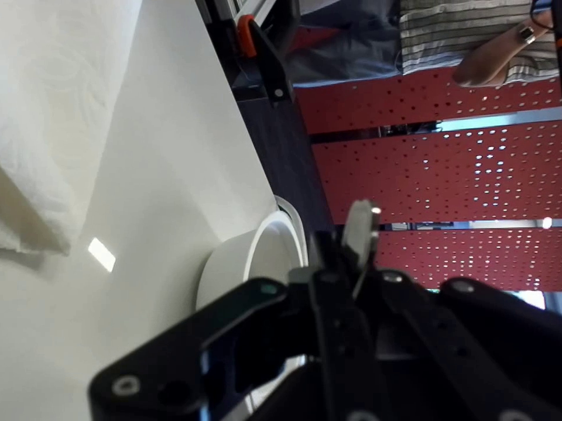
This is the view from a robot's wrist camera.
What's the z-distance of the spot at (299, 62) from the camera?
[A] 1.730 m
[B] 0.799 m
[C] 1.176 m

[A]

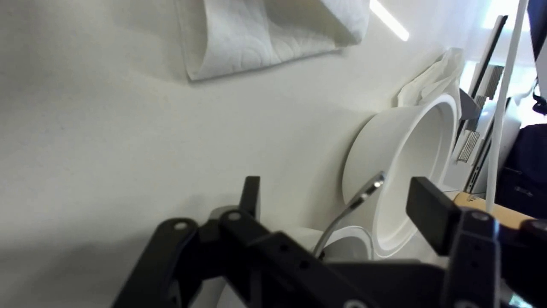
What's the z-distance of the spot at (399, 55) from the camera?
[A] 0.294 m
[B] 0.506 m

[A]

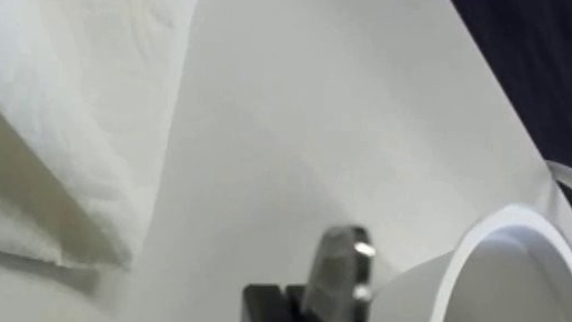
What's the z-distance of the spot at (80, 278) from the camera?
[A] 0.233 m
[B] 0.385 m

[A]

